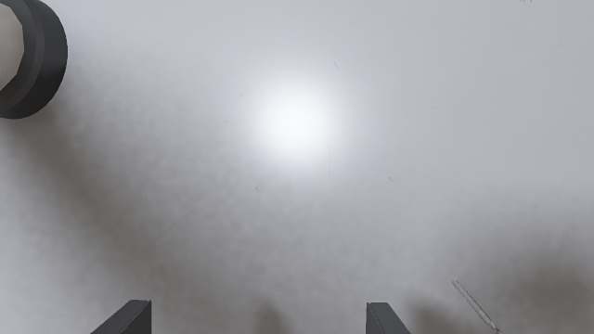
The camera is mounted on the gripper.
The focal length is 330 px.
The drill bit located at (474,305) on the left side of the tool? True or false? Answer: False
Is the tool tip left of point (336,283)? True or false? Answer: True
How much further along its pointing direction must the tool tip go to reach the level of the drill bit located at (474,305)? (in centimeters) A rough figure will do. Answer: 5 cm
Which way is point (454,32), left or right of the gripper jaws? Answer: Right
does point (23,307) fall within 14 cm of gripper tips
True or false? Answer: False
